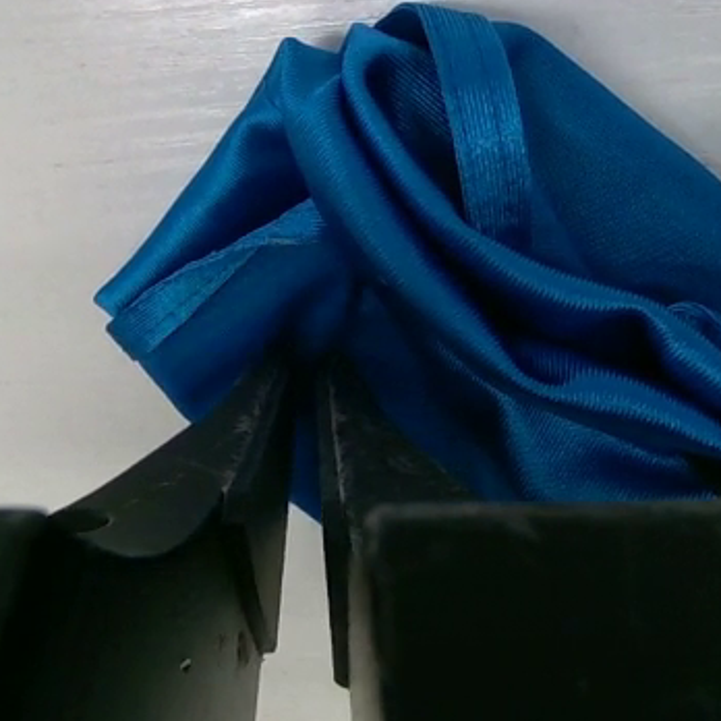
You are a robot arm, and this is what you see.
whats the distance to the blue napkin at (579, 249) from the gripper fingers
Answer in cm. Just the number.
=> 5.6
